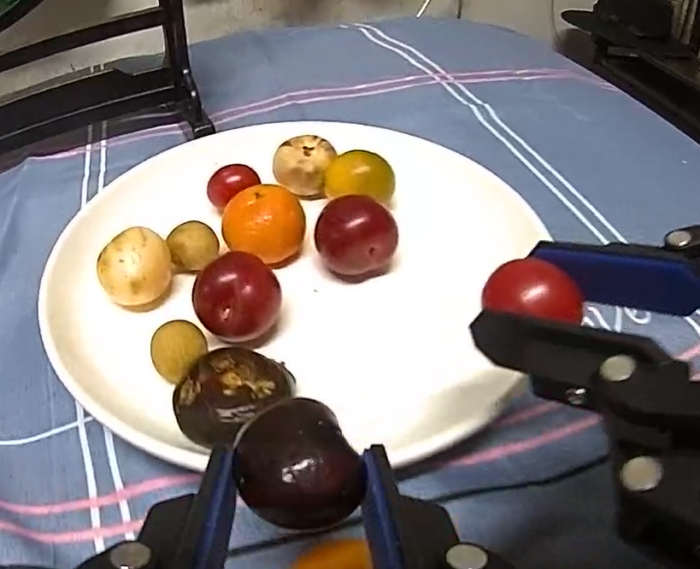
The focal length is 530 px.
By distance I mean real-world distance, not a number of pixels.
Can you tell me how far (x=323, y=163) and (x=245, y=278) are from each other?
0.390 feet

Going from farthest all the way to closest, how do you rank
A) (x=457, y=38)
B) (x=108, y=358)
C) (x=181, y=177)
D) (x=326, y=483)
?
1. (x=457, y=38)
2. (x=181, y=177)
3. (x=108, y=358)
4. (x=326, y=483)

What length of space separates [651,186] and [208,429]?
352 mm

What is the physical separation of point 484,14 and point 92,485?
125.0cm

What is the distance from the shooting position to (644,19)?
3.093ft

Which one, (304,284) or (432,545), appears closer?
(432,545)

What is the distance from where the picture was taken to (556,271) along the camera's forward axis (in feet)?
0.46

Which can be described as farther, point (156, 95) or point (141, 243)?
point (156, 95)

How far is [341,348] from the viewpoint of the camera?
0.24 meters

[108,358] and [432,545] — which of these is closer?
[432,545]

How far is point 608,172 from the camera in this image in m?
0.35

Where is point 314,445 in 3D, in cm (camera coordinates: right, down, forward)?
(-0.7, 3.4, 10.7)

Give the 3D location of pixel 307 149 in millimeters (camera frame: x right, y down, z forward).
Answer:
(-25, -83, 314)

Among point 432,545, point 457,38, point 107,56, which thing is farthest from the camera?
point 107,56

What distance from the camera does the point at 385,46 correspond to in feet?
1.68

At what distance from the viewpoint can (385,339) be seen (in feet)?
0.80

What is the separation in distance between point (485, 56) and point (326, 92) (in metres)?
0.19

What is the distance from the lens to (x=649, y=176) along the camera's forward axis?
35.8 centimetres

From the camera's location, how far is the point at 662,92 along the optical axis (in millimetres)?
951

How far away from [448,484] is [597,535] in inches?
2.58

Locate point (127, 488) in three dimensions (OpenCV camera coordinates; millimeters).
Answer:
(-86, 79, 180)

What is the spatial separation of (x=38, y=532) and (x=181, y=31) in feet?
1.17

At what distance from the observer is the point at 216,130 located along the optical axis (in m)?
0.39
